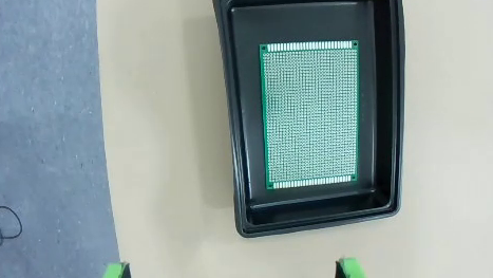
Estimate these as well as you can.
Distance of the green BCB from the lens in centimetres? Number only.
30.0
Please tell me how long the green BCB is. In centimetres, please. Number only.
11.9
